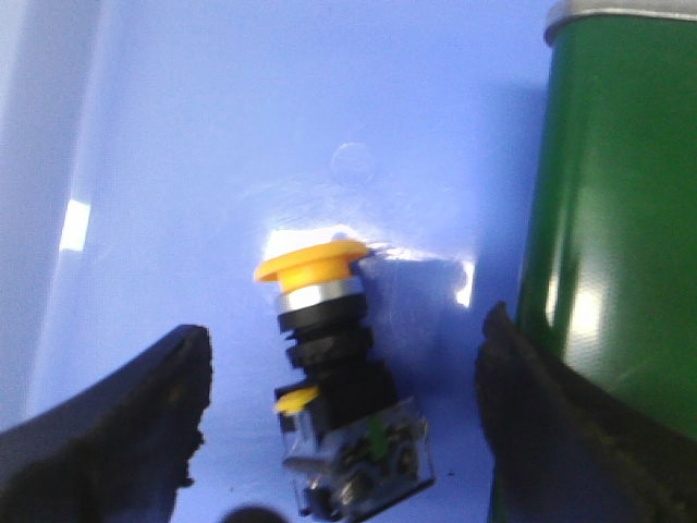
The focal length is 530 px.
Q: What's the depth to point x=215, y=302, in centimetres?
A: 19.3 centimeters
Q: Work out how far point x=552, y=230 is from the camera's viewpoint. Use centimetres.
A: 11.9 centimeters
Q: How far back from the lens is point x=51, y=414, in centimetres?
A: 7.8 centimeters
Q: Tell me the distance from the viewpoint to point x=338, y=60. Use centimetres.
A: 19.3 centimeters
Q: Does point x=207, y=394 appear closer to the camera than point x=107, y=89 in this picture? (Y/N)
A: Y
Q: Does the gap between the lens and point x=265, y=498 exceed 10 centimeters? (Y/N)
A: Y
